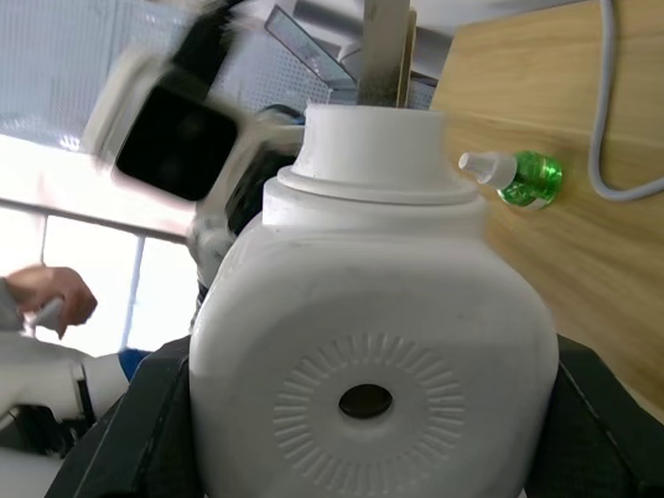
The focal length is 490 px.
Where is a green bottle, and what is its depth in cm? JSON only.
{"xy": [527, 177], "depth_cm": 37.0}
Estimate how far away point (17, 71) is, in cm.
111.1
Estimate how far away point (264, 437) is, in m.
0.075
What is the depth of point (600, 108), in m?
0.340
